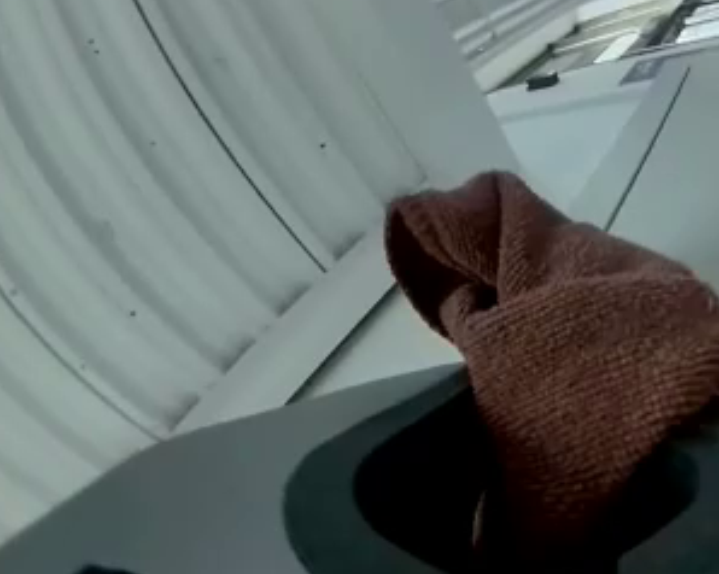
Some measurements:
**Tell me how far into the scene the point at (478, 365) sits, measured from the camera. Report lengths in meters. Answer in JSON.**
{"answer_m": 0.082}

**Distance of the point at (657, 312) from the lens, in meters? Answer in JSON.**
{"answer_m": 0.062}

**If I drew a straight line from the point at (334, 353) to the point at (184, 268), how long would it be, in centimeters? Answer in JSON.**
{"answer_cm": 47.8}

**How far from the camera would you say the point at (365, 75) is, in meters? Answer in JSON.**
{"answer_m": 1.121}

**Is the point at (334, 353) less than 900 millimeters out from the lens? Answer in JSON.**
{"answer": false}

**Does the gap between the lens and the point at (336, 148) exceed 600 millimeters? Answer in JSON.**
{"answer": true}

